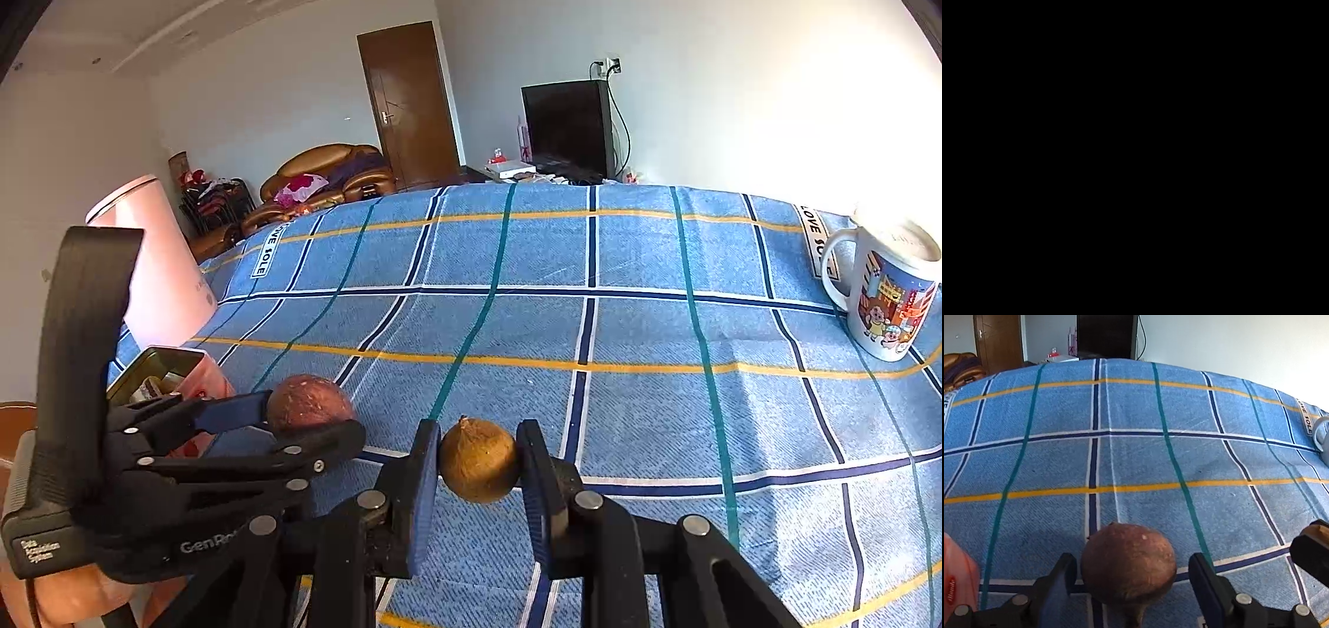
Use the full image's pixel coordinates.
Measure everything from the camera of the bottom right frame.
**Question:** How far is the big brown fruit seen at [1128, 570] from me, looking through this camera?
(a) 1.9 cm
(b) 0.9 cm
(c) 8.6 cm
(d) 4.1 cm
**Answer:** (c)

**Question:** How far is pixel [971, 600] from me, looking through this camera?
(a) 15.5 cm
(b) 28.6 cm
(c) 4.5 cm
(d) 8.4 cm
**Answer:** (d)

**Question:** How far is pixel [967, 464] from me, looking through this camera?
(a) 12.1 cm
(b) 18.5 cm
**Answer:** (b)

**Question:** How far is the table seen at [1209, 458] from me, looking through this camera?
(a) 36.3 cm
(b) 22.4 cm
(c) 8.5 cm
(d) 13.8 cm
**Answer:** (b)

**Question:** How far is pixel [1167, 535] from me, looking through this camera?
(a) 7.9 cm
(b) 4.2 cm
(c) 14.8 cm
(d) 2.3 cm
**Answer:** (c)

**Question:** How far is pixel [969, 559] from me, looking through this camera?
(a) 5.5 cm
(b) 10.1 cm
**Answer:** (b)

